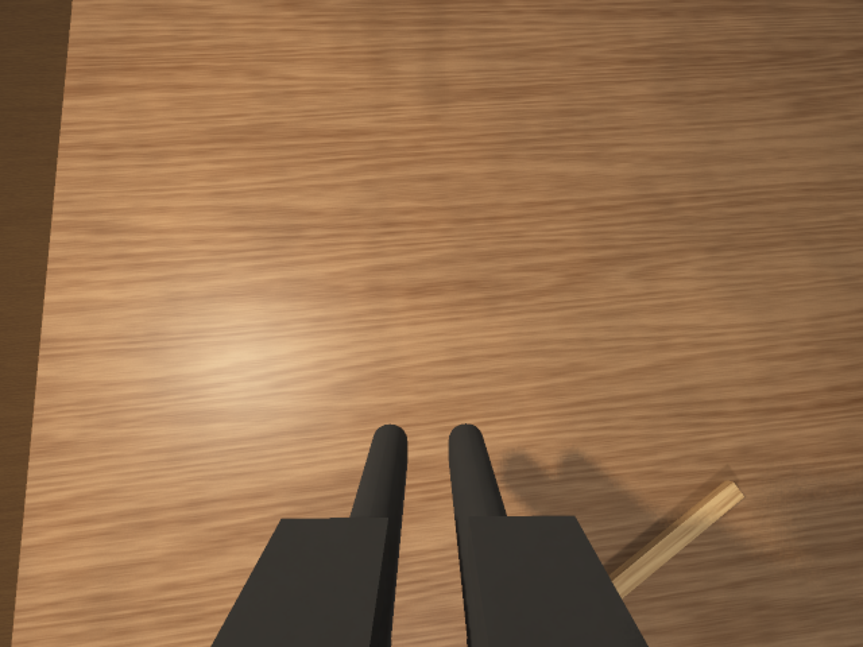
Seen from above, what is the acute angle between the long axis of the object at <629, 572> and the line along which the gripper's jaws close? 33 deg
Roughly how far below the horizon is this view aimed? 78 deg
